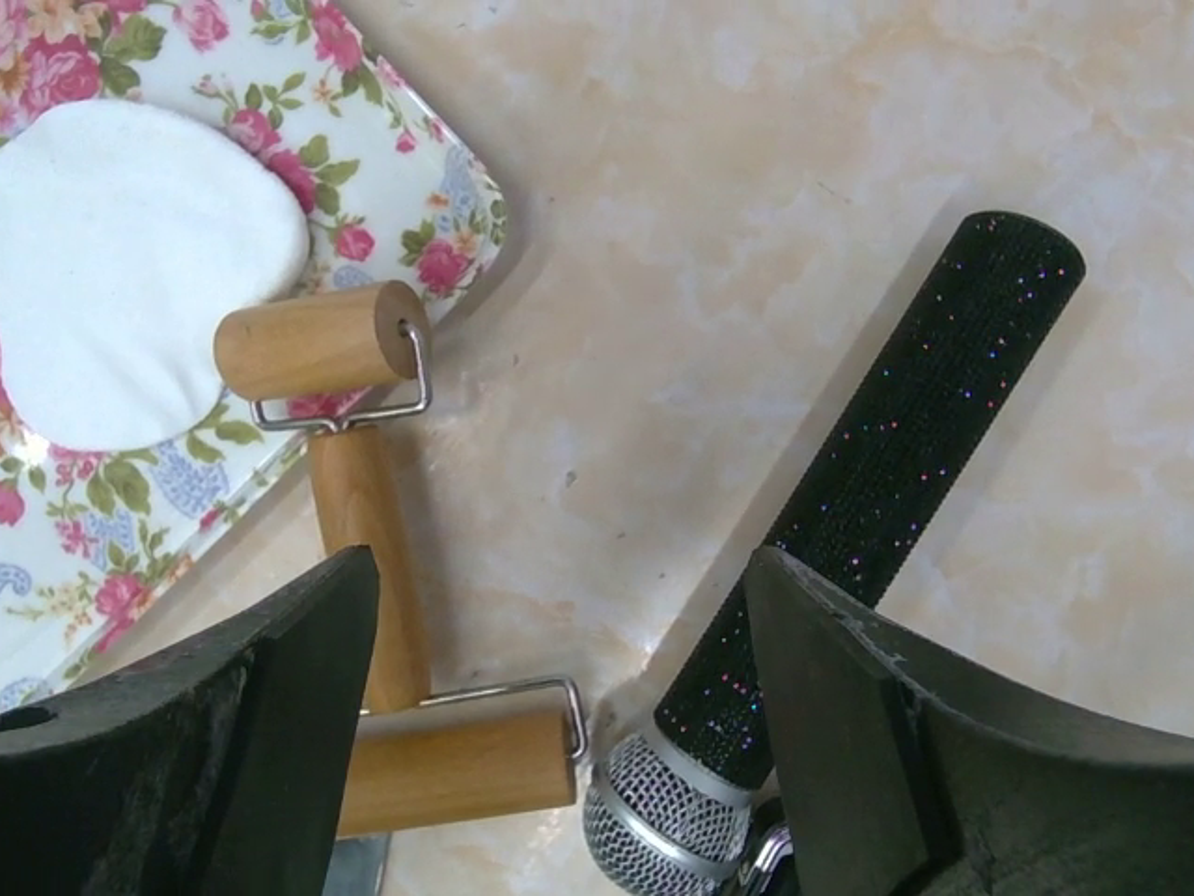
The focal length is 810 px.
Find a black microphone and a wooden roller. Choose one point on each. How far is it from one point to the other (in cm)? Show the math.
Black microphone: at (674, 784), depth ≈ 23.3 cm
Wooden roller: at (476, 770), depth ≈ 25.3 cm
Difference across the image ≈ 6.0 cm
Depth difference = 25.3 - 23.3 = 2.0 cm
Total distance = √(difference across the image² + depth difference²) = √(6.0² + 2.0²) = 6.3 cm
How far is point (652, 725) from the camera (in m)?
0.250
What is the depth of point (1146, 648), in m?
0.269
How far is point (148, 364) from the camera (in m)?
0.273
